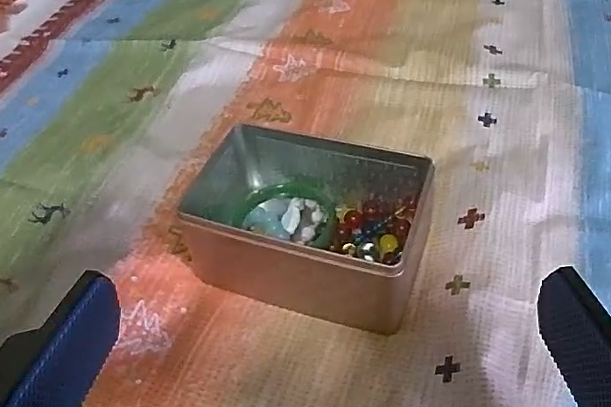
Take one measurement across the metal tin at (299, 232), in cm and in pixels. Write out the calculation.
Physical size ≈ 11.4 cm
Edge pixels: (280, 306), (325, 138)
Size in the image = sqrt((325 - 280)^2 + (306 - 138)^2) = 174 px
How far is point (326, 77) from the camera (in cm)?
51.5
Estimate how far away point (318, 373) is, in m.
0.29
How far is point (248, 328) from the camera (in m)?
0.32
